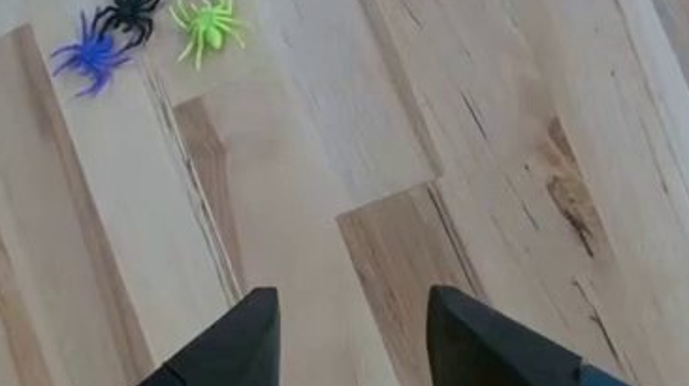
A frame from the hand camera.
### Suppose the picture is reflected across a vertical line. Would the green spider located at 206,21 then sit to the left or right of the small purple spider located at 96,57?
left

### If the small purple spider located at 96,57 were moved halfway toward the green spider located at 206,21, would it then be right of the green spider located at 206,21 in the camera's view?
no

